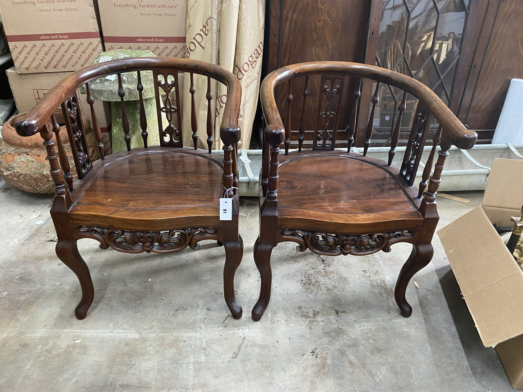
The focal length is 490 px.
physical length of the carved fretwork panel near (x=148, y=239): 0.41 m
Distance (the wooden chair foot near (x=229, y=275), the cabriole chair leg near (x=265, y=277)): 0.11 m
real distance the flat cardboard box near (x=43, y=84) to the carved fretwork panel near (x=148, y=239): 1.35 m
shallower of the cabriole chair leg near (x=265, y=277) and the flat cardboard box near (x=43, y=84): the cabriole chair leg
